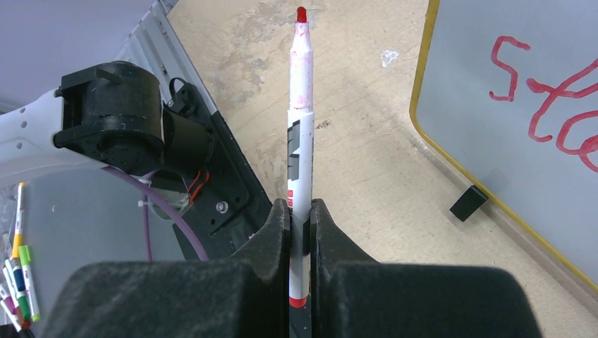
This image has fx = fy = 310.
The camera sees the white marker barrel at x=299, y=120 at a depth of eleven centimetres.
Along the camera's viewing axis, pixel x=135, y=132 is twenty-four centimetres out.
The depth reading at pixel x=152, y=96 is twenty-seven centimetres.
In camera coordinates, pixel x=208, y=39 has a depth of forty-two centimetres.
